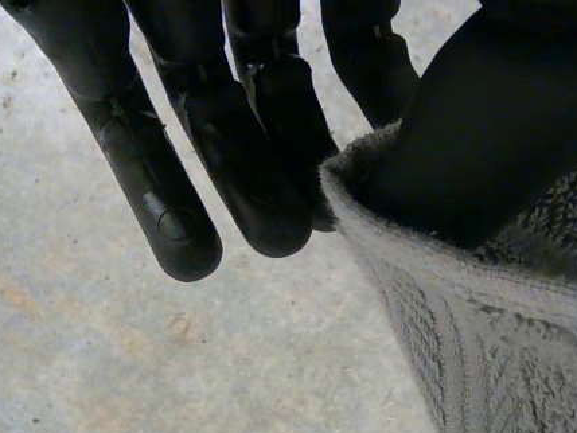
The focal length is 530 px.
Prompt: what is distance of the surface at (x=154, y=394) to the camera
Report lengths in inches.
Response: Maybe 26.0 inches.

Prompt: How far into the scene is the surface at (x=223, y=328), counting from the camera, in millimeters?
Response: It's roughly 681 millimeters from the lens.

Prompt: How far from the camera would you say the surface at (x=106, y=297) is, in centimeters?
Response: Its depth is about 68.5 centimeters.

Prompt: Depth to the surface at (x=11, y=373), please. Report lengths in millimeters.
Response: About 662 millimeters.

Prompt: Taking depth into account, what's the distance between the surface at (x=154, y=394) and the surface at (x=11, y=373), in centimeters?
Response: 17.3 centimeters or so.

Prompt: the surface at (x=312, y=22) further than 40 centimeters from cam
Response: Yep

